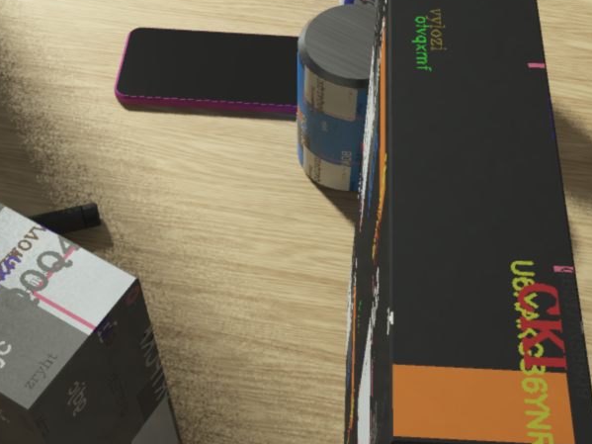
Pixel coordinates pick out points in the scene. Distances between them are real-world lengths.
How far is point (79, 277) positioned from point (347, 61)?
24.6 cm

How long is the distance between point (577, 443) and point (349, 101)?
0.358 metres

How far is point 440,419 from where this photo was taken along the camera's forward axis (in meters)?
0.219

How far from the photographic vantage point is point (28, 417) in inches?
13.41

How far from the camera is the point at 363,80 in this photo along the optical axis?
0.538 metres

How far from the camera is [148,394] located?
43.3cm

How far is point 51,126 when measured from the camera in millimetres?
661

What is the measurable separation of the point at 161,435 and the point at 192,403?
0.062 m

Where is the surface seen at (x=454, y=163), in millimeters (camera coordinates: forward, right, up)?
(265, 46, 17)

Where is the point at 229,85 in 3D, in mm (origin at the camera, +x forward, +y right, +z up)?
(673, -49, 101)

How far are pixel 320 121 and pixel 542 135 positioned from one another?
0.311 meters

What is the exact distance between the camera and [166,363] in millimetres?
552

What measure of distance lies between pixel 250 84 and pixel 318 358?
22.6cm

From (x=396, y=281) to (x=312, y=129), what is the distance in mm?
354

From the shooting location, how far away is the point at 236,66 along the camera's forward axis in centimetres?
68.5

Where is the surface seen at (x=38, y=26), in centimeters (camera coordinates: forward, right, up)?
(72.0, -20.4, 15.5)

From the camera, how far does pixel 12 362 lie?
0.345m

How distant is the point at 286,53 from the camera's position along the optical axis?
693 millimetres
